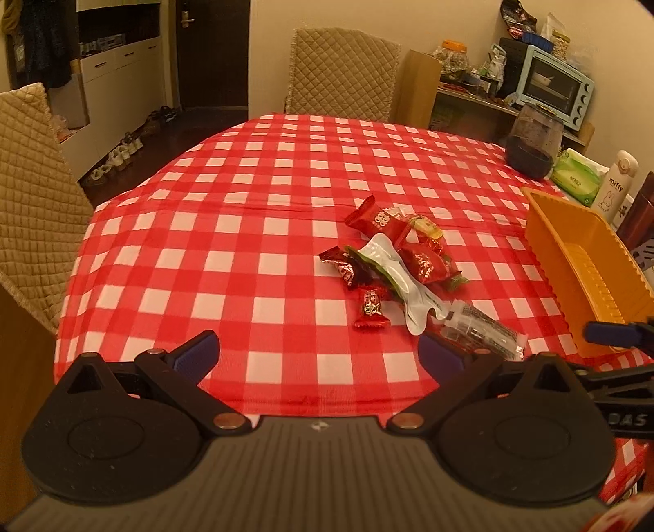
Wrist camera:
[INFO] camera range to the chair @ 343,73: 103.5 cm
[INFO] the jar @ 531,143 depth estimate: 50.6 cm
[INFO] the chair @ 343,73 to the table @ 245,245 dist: 102.2 cm
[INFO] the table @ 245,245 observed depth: 31.6 cm
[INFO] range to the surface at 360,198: 40.1 cm
